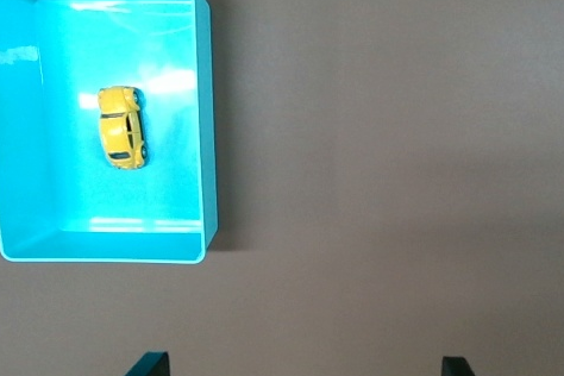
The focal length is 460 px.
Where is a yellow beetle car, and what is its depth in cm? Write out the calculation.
Location: (121, 135)
Edges: (116, 86), (126, 168)
Apparent size = √((126 - 116)² + (168 - 86)²) = 83 px
Actual size ≈ 10.3 cm
Distance from the camera = focal length · actual size / apparent size = 460 · 10.3 / 83 = 57.1 cm
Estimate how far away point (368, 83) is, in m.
0.592
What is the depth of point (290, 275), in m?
0.642
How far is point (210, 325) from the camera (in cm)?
65.6
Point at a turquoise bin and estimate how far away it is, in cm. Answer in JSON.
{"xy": [61, 33], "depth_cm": 57.8}
